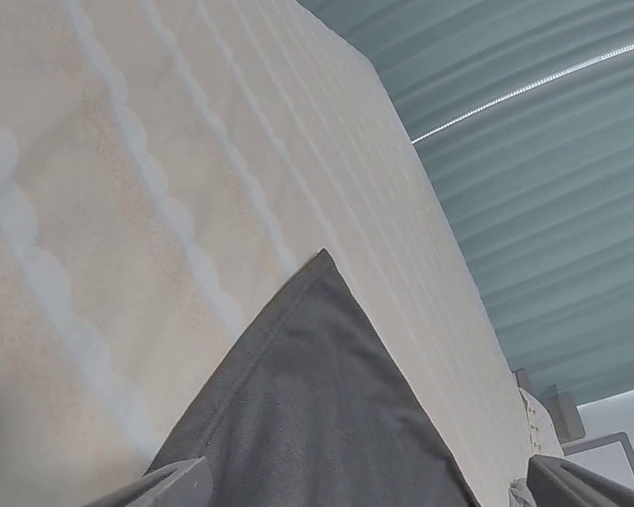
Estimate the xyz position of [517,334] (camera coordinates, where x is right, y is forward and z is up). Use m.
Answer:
(1.019, 1.548, -0.397)

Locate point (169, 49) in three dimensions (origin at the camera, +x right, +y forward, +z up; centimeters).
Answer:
(-11.3, 23.7, 15.3)

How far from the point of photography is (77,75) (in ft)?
0.53

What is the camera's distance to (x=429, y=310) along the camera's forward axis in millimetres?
530

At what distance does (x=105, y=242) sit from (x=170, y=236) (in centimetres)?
3.8

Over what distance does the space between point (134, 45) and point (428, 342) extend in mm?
458

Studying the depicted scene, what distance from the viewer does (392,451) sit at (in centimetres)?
25.1

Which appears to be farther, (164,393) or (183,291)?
(183,291)

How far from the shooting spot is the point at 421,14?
4.250 feet

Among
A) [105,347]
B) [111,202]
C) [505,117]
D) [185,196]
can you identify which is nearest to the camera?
[105,347]

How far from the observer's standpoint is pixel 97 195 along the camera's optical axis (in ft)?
0.49

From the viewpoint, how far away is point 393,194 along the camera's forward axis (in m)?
0.63

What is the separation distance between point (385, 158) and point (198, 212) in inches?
21.95

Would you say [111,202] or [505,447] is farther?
[505,447]

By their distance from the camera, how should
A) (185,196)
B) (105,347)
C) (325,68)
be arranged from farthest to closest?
(325,68) → (185,196) → (105,347)

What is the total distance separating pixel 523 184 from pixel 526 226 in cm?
19.1

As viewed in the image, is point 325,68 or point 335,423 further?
point 325,68

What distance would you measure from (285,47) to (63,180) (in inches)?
16.18

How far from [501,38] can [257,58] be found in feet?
4.43

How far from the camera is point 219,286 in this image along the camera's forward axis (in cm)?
19.3

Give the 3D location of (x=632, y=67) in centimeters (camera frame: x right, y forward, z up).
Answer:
(125.7, 99.8, 83.0)

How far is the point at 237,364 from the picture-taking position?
0.573 feet

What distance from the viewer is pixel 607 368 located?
141.4 cm
